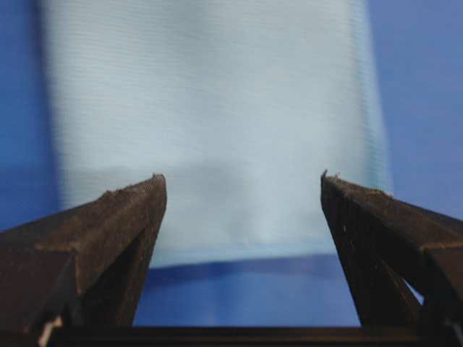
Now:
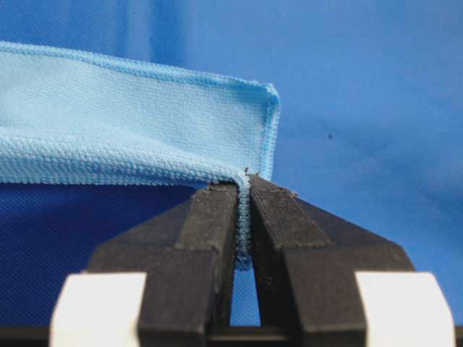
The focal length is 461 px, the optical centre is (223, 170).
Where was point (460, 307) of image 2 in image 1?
out of view
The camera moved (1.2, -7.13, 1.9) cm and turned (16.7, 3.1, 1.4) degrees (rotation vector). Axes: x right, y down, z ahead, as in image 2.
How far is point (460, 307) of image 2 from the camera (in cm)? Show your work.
Match in image 1: out of view, so can't triangulate
Depth: about 22.3 cm
